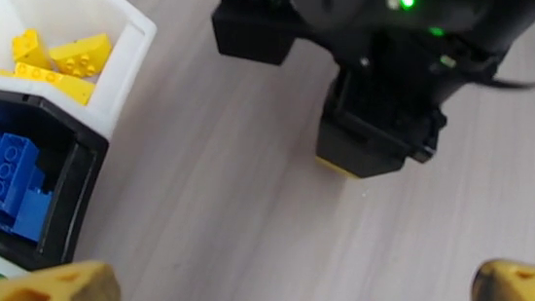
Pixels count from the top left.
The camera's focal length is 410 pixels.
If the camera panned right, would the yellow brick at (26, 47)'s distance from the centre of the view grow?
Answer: yes
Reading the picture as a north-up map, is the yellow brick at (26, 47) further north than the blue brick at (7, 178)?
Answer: yes
